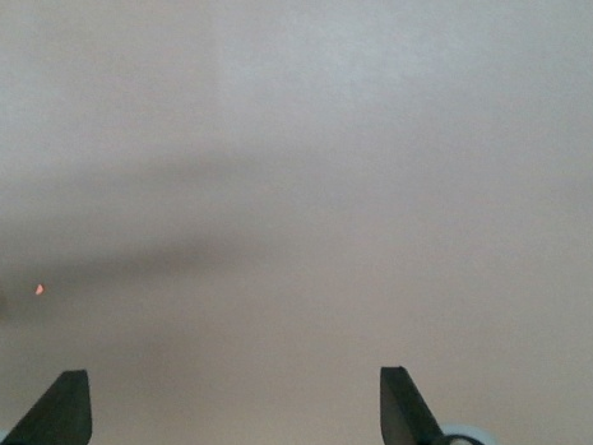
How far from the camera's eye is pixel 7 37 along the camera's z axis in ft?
1.757

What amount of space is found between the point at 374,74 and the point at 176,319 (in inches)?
15.23

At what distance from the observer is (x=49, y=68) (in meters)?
0.546

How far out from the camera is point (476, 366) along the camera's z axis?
661 mm

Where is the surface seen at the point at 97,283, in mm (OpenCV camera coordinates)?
(-252, 77, 615)

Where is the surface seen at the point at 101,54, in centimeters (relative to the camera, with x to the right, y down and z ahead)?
(-22.4, -19.4, 54.5)

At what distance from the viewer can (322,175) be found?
23.26 inches

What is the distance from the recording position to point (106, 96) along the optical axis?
55.7 cm

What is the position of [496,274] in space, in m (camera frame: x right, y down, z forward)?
(0.248, 0.064, 0.630)

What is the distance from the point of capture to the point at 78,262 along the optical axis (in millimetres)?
607

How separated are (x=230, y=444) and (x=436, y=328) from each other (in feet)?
1.041

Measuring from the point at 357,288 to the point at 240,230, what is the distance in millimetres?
164

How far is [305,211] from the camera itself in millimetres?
601

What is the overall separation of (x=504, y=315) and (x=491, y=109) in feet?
0.855

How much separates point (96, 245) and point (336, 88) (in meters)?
0.349

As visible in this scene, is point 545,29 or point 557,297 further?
point 557,297

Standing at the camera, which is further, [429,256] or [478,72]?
[429,256]

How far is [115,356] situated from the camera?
64.0cm

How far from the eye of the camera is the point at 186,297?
624 millimetres

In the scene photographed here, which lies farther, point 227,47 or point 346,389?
point 346,389

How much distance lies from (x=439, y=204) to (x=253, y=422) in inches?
14.80
